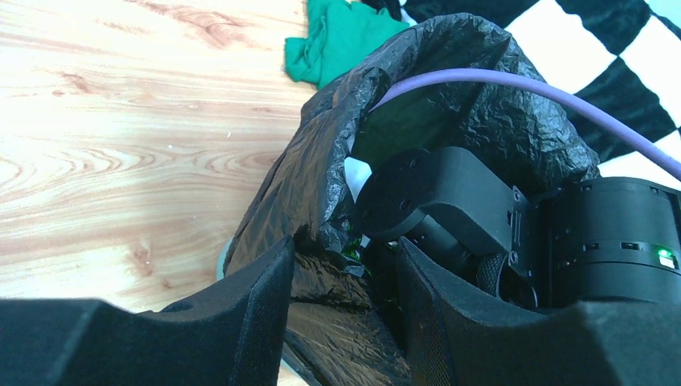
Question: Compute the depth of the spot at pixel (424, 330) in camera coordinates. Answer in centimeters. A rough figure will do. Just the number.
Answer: 9

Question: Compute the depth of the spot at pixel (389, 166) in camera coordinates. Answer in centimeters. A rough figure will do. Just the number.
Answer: 20

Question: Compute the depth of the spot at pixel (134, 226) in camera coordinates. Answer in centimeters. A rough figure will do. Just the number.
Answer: 32

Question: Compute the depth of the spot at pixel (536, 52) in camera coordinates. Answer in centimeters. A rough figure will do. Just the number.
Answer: 52

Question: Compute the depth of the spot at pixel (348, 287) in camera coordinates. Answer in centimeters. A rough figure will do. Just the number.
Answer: 14

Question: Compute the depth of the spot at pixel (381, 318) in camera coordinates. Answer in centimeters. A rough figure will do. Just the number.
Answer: 14

